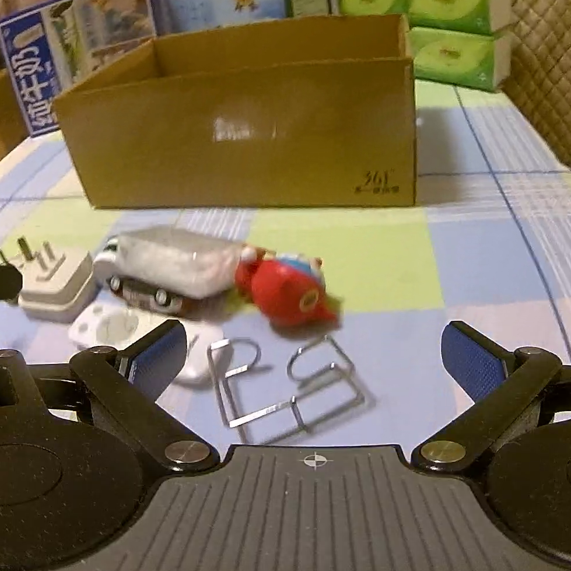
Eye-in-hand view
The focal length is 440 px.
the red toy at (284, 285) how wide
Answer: 4.2 centimeters
